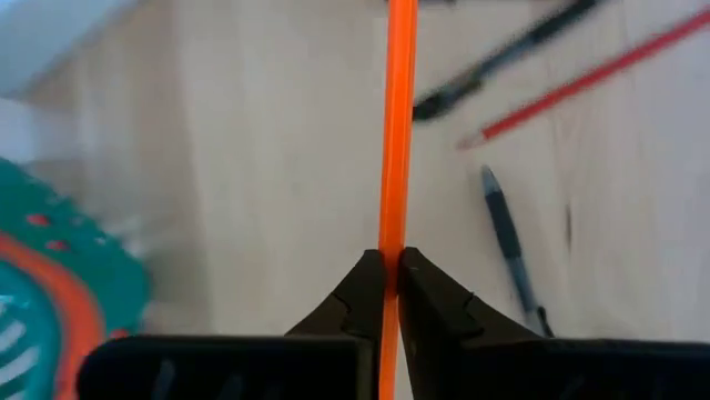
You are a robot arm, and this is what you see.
Input: What depth would a depth sensor at the camera report for the point at (140, 280) (millimeters)?
Output: 246 mm.
Input: Tell me the distance from the viewpoint to the point at (279, 291). In millimeters, please.
Output: 244 mm.
Input: How far back from the lens is the point at (346, 208) (millimeters)?
Output: 234 mm.
